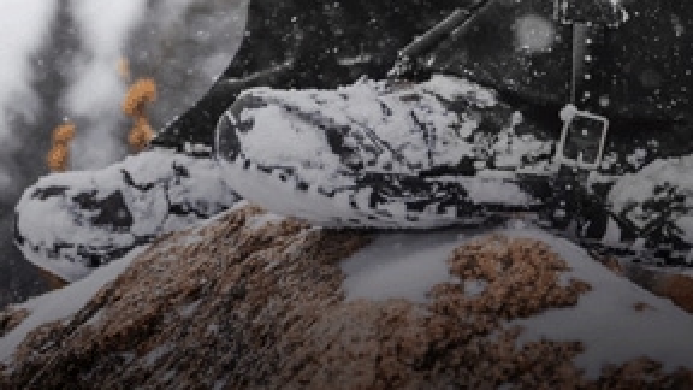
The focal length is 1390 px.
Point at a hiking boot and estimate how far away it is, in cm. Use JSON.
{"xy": [496, 172], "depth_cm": 77.8}
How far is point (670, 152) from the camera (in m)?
0.787
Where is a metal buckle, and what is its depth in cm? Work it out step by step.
Position in the image: (581, 138)
Edge pixels: (581, 169), (583, 111)
Size in pixels = √((583 - 581)² + (169 - 111)²) = 58 px
Actual size ≈ 3.2 cm
Depth = focal length × actual size / size in pixels = 1390 × 3.2 / 58 = 76.7 cm
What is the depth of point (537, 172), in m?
0.780
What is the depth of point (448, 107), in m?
0.788
